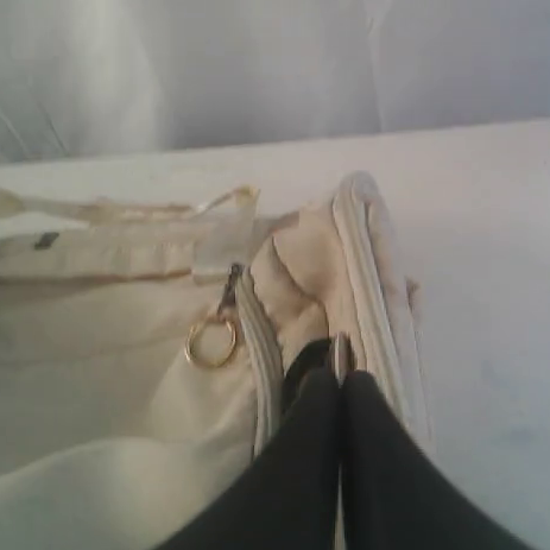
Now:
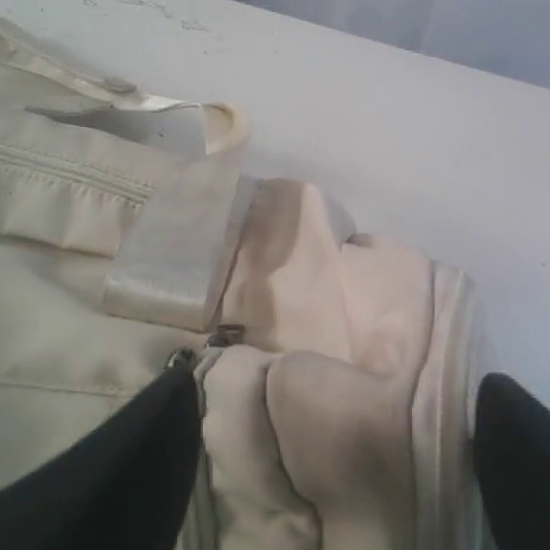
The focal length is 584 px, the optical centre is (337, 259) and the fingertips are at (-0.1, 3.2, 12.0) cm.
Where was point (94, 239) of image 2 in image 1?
[182, 263]
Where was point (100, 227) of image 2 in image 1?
[184, 257]
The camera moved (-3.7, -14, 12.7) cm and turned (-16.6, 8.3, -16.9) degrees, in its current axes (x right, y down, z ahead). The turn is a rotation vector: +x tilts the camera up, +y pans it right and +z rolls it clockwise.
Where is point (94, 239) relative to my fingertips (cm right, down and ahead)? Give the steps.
Same point in image 1: (182, 263)
Lens distortion: small
Without the rotation = (182, 263) rotated by (16.6, -8.3, 16.9) degrees = (109, 22)
Disparity in y = 22 - 239 = -217 px
Pixels from centre = 22 - 259 = -237 px
Depth = (focal length * move down - pixels from centre * move ahead) / disparity = (584 * (-14) - (-237) * 12.7) / (-217) = (-8176 - (-3009.9)) / (-217) = -5166.1 / (-217) = 23.8 cm
Right of the camera = (x - centre x) * depth / focal length = (94 - 337) * 23.8 / 584 = -9.9 cm
Down from the camera = (y - centre y) * depth / focal length = (239 - 259) * 23.8 / 584 = -0.8 cm
From the fingertips = (right, down, depth) - fingertips = (-9.9, -0.8, 23.8) - (-0.1, 3.2, 12.0) = (-9.8, -4.0, 11.8) cm
Between the fingers? no
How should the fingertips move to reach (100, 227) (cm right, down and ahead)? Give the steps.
Same point in image 1: (184, 257)
Lens distortion: small
Without the rotation = (184, 257) rotated by (16.6, -8.3, 16.9) degrees = (113, 16)
Disparity in y = 16 - 227 = -211 px
Pixels from centre = 16 - 259 = -243 px
Depth = (focal length * move down - pixels from centre * move ahead) / disparity = (584 * (-14) - (-243) * 12.7) / (-211) = (-8176 - (-3086.1)) / (-211) = -5089.9 / (-211) = 24.1 cm
Right of the camera = (x - centre x) * depth / focal length = (100 - 337) * 24.1 / 584 = -9.8 cm
Down from the camera = (y - centre y) * depth / focal length = (227 - 259) * 24.1 / 584 = -1.3 cm
From the fingertips = (right, down, depth) - fingertips = (-9.8, -1.3, 24.1) - (-0.1, 3.2, 12.0) = (-9.7, -4.5, 12.1) cm
Between the fingers? no
